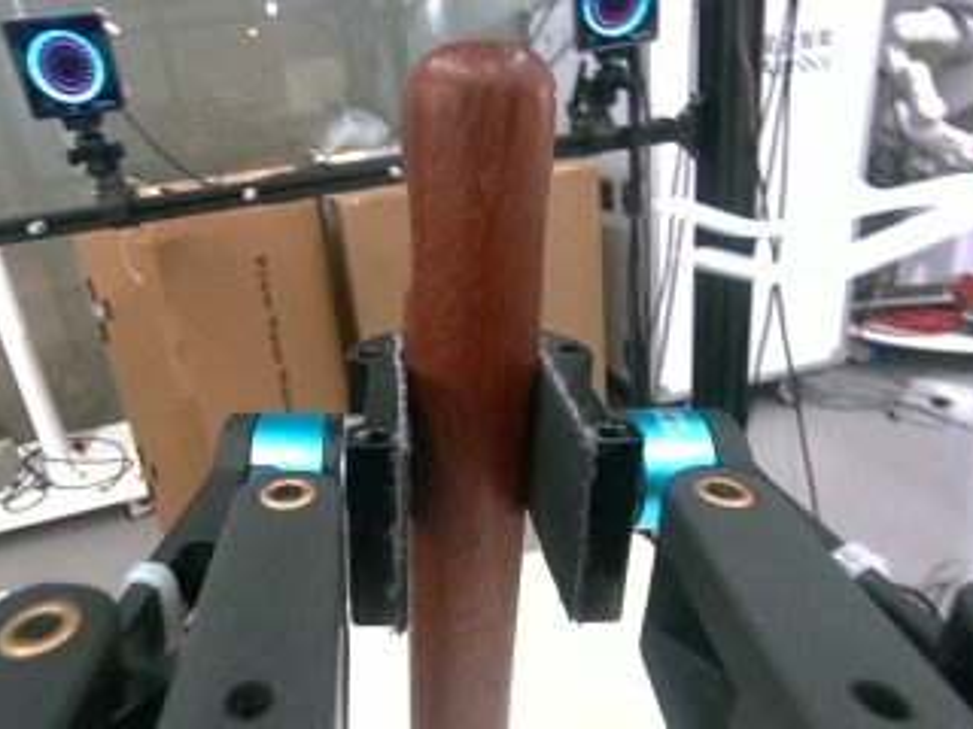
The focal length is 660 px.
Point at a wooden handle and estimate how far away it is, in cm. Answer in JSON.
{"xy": [478, 92], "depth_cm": 8.1}
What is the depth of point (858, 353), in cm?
251.0
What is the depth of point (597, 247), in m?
1.93
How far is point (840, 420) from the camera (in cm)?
211.7
